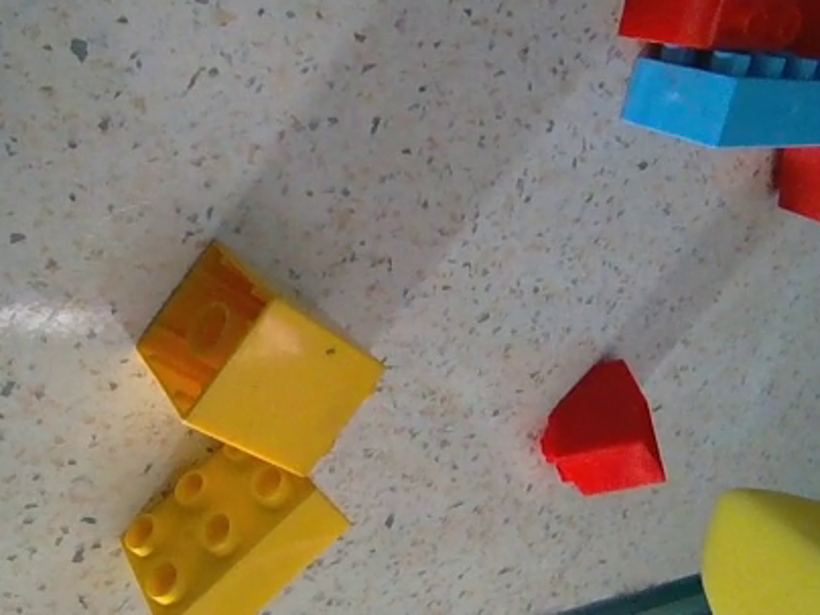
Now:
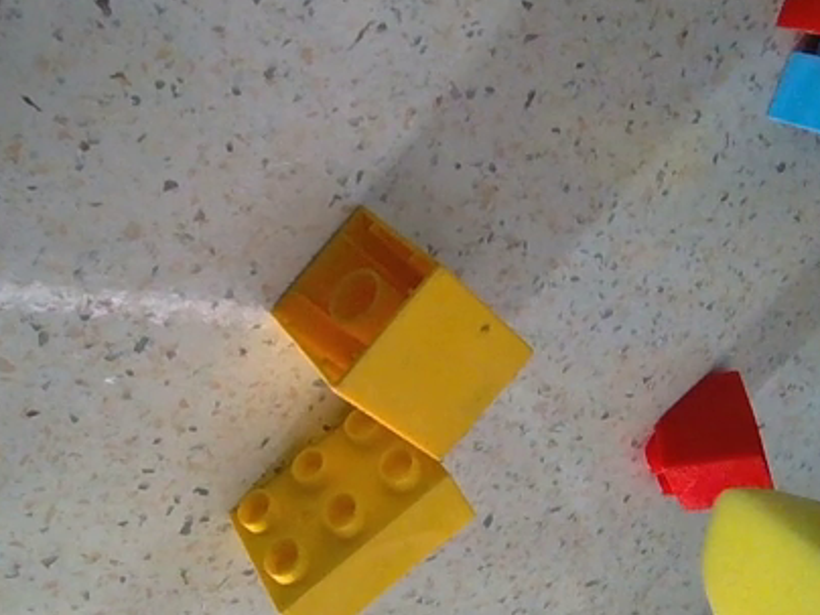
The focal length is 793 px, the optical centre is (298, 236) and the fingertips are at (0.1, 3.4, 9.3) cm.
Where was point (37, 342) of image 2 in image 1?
out of view
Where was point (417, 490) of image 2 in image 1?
[287, 505]
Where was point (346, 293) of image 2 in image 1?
[200, 325]
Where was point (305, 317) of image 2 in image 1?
[167, 350]
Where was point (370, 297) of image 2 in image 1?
[220, 329]
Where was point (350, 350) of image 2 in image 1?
[206, 380]
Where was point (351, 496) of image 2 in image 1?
[226, 516]
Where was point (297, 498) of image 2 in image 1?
[181, 519]
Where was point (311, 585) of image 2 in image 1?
[189, 604]
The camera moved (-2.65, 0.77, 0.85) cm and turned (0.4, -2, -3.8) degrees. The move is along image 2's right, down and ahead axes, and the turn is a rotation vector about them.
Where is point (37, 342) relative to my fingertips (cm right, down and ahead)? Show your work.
Same point in image 1: out of view, so can't triangulate
Depth ≈ 15.4 cm
Right of the camera = (x - centre x) × depth / focal length = (37 - 298) × 15.4 / 793 = -5.1 cm
Down from the camera = (y - centre y) × depth / focal length = (342 - 236) × 15.4 / 793 = 2.1 cm
Offset = (right, down, depth) - fingertips = (-5.1, 2.1, 15.4) - (0.1, 3.4, 9.3) = (-5.2, -1.3, 6.1) cm
Between the fingers? no
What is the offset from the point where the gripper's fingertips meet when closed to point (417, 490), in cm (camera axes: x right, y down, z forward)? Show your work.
Same point in image 1: (287, 505)
Lens distortion: small
With the camera's turn undone = (287, 505) rotated by (-0.4, 2, 3.8) degrees = (297, 511)
Disparity in x = 297 - 417 = -120 px
Pixels from centre = 297 - 298 = -1 px
Depth = (focal length × move right - pixels from centre × move ahead) / disparity = (793 × (-2.65) - (-1) × 0.85) / (-120) = (-2101.45 - (-0.85)) / (-120) = -2100.6 / (-120) = 17.5 cm
Right of the camera = (x - centre x) × depth / focal length = (417 - 298) × 17.5 / 793 = 2.6 cm
Down from the camera = (y - centre y) × depth / focal length = (490 - 236) × 17.5 / 793 = 5.6 cm
Offset = (right, down, depth) - fingertips = (2.6, 5.6, 17.5) - (0.1, 3.4, 9.3) = (2.5, 2.2, 8.2) cm
Between the fingers? no
